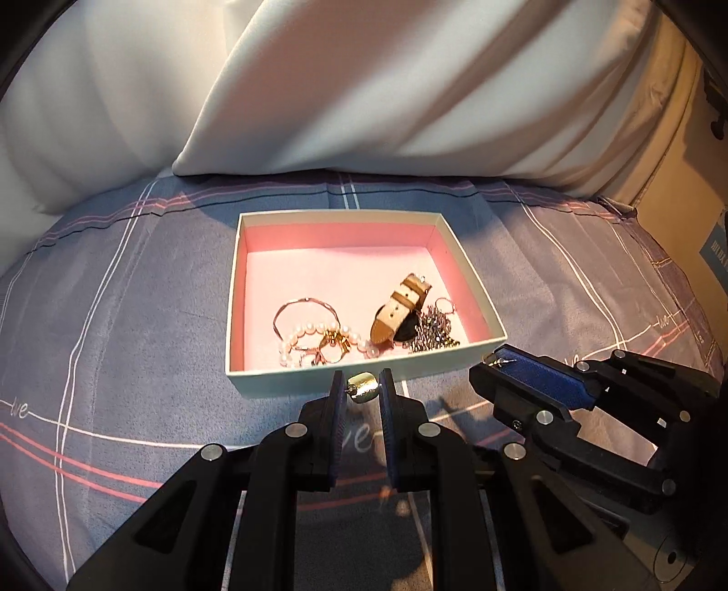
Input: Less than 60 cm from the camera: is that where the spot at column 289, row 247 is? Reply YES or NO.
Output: YES.
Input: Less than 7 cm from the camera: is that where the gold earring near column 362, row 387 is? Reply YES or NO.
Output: NO.
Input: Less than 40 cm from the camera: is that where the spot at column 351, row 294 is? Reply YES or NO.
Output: YES.
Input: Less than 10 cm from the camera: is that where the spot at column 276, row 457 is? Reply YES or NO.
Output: YES.
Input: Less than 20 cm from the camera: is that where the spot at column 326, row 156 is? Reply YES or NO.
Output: NO.
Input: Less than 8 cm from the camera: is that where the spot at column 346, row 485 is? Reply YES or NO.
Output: NO.
